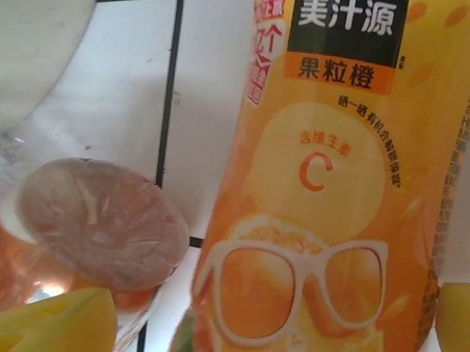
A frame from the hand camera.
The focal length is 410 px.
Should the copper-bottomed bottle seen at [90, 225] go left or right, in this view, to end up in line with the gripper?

right

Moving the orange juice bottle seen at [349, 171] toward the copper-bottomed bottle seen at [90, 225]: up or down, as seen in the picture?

down

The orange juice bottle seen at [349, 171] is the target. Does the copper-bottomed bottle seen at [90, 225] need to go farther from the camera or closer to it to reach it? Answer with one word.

closer

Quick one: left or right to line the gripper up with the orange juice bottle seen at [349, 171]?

right

